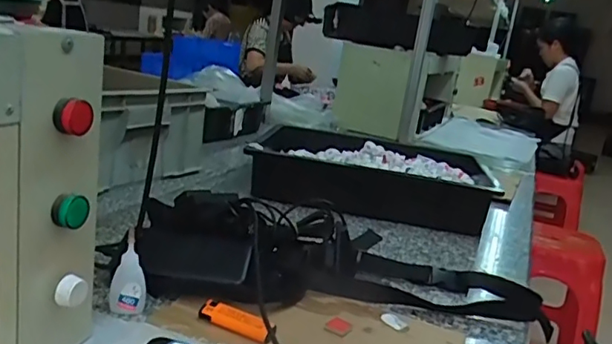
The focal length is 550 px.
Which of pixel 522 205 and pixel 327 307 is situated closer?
pixel 327 307

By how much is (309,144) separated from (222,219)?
1.941 feet

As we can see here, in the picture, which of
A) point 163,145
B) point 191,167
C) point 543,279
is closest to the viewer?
point 163,145

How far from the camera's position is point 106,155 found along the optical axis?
0.913 meters

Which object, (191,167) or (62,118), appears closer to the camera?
(62,118)

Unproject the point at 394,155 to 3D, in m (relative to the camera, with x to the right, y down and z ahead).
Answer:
(0.175, -0.033, 1.101)

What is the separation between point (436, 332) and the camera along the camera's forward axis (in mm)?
618

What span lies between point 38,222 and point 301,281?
32.0 centimetres

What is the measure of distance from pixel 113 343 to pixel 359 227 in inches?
20.17

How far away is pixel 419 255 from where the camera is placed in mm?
854

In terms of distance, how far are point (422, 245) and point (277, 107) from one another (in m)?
1.040

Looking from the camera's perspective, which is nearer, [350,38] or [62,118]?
[62,118]

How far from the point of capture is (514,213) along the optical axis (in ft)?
3.654

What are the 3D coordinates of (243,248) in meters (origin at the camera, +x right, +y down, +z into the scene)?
(-0.073, 0.089, 0.642)

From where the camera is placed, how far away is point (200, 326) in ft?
1.858

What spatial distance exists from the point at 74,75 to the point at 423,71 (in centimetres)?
138.5

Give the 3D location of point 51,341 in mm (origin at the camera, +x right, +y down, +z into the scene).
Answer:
(-216, 144, 470)

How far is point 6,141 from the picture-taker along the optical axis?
14.91 inches

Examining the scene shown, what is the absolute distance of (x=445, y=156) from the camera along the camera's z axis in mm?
1172

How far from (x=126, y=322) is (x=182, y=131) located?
21.52 inches

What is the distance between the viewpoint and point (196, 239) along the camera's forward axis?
0.673m

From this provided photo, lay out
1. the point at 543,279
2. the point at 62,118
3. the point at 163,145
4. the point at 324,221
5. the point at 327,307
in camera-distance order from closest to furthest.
the point at 62,118, the point at 327,307, the point at 324,221, the point at 163,145, the point at 543,279

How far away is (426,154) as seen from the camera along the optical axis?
1.233m
